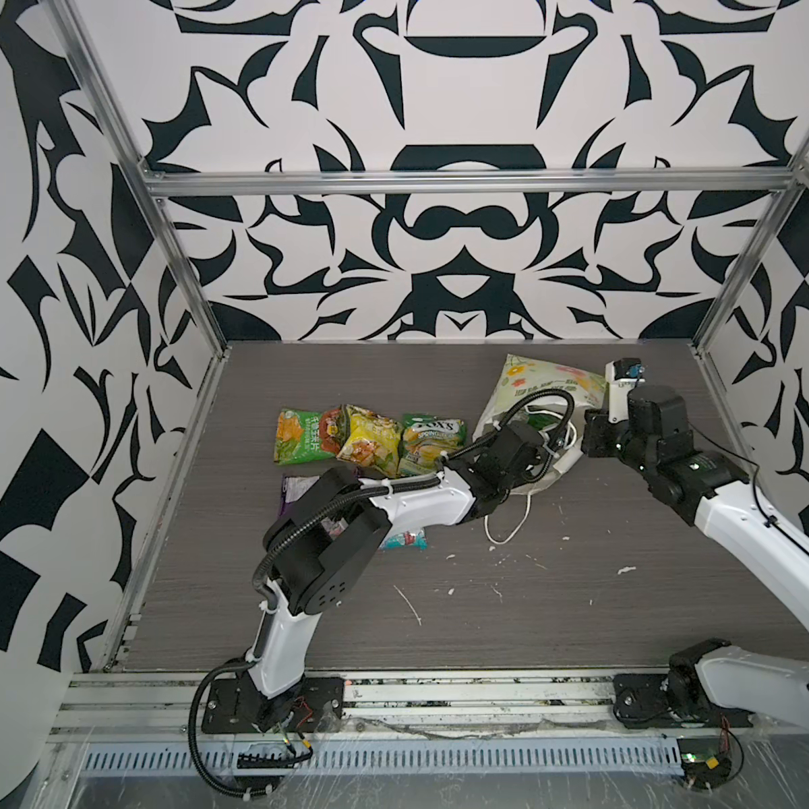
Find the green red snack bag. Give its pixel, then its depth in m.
(303, 436), 1.024 m
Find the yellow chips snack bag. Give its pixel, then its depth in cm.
(372, 440), 97.8 cm
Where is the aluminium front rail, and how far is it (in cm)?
(773, 706), 53.6 cm
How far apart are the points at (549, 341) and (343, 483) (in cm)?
86.3
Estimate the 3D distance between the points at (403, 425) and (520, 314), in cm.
41.0
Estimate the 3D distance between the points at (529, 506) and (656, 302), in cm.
61.9
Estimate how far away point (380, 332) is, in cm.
126.0
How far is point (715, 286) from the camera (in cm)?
115.7
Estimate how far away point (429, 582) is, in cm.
88.3
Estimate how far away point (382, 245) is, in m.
1.078
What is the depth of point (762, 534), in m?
0.505
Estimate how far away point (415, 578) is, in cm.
88.6
